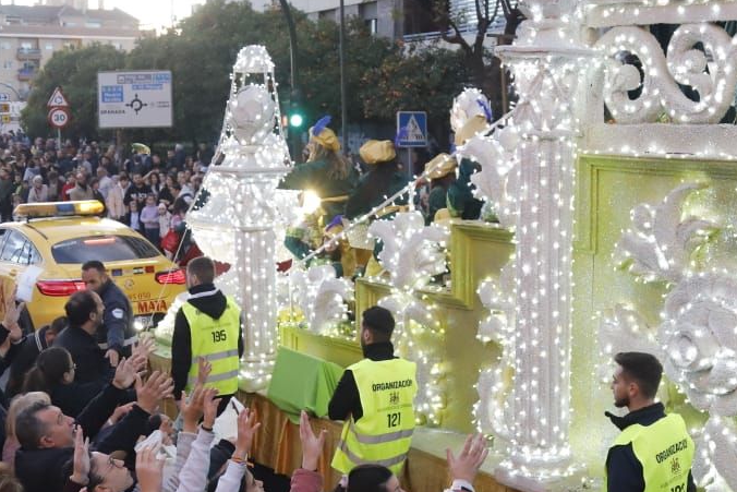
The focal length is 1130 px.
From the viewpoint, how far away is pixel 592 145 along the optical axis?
6205 millimetres

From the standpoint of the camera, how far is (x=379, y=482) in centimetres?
475

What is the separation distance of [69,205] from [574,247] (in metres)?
10.7

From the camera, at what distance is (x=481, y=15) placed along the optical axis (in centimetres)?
2104

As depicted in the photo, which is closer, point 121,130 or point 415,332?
point 415,332

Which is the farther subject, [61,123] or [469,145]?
[61,123]

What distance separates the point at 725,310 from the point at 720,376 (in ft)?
1.14

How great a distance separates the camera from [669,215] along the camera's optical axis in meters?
5.85

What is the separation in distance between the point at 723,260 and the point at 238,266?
14.4 feet

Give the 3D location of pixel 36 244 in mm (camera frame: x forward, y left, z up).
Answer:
(13908, 4009, 12)

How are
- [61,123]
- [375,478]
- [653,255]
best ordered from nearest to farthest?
[375,478]
[653,255]
[61,123]

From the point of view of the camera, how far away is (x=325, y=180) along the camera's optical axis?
11.4m

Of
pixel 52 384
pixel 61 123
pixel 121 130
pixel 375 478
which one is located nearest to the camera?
pixel 375 478

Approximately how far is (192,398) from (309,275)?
3.48 m

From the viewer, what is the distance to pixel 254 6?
151 feet

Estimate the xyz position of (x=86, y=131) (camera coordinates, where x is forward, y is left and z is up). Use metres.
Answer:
(41.27, 10.11, 4.12)

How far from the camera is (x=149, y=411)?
234 inches

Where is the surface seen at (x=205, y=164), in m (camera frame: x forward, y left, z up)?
(32.66, 4.65, 2.34)

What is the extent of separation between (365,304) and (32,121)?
3768 cm

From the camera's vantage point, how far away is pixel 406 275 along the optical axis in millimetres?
7473

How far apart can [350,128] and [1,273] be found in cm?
1966

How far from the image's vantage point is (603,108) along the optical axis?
627cm
